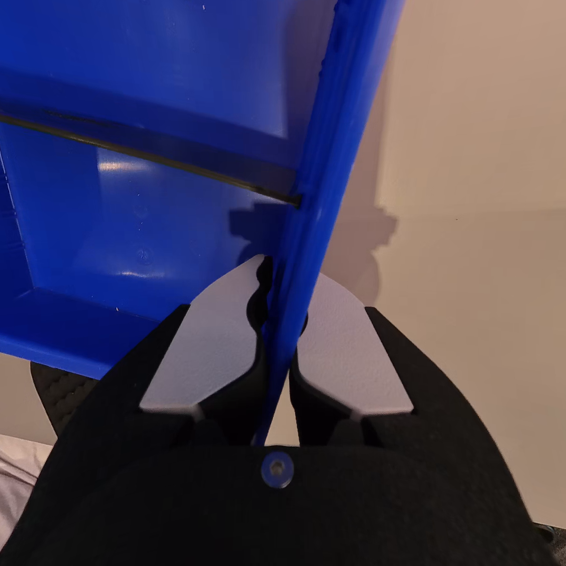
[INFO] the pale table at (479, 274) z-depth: 161 mm
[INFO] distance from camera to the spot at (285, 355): 86 mm
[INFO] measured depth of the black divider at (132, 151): 114 mm
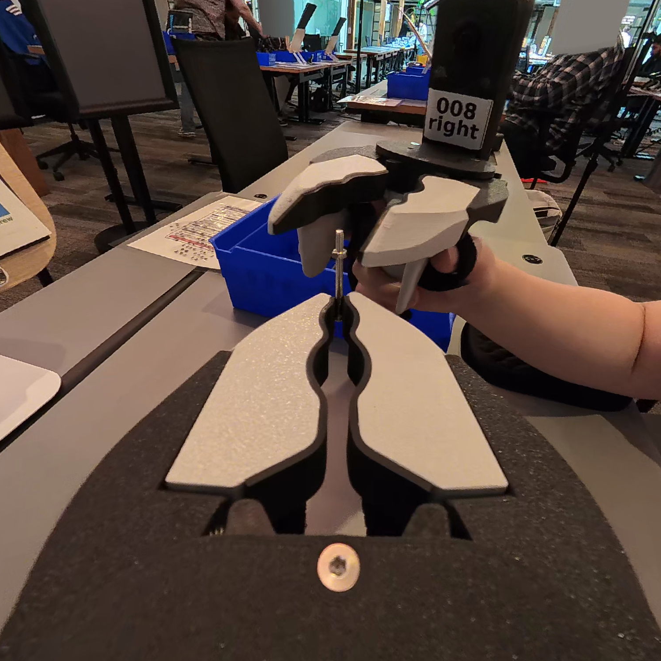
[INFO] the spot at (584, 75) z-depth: 1674 mm
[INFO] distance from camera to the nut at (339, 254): 137 mm
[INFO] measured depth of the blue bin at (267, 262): 403 mm
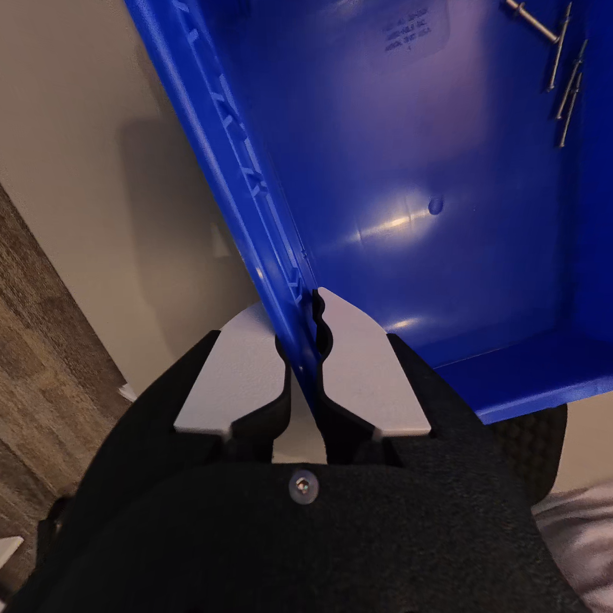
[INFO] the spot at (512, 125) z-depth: 153 mm
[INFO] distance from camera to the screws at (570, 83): 144 mm
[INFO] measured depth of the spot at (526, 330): 204 mm
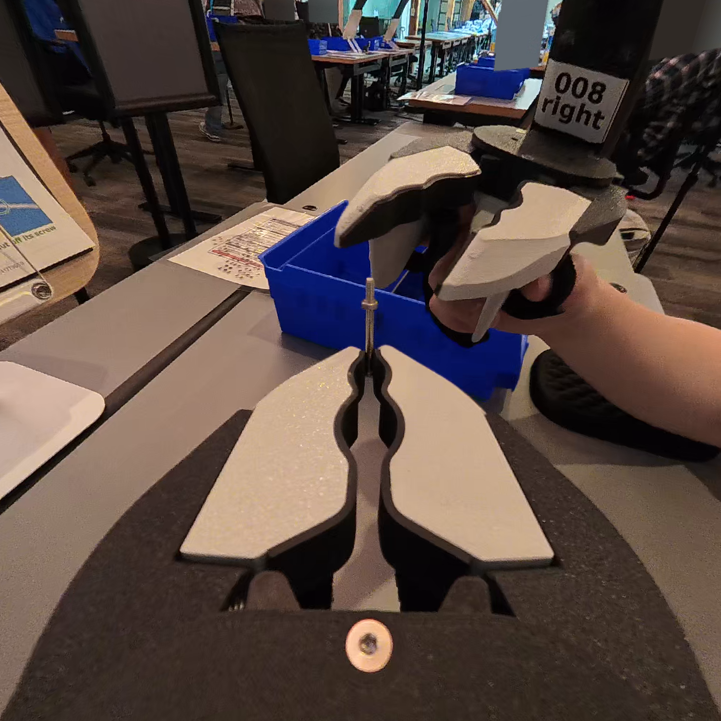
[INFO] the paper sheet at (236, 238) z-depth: 690 mm
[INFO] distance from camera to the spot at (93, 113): 2766 mm
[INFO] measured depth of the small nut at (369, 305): 136 mm
